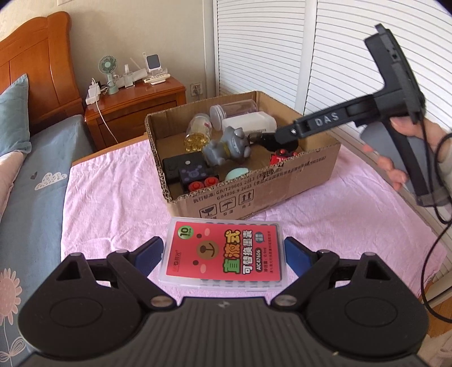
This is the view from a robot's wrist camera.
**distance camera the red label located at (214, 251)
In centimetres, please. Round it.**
Around 14 centimetres.

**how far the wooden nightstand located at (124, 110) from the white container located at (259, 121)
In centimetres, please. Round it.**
Roughly 70 centimetres in a straight line.

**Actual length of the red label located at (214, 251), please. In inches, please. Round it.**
3 inches or so.

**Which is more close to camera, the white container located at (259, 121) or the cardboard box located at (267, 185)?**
It's the cardboard box.

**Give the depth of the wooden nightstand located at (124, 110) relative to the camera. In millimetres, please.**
791 millimetres, roughly.

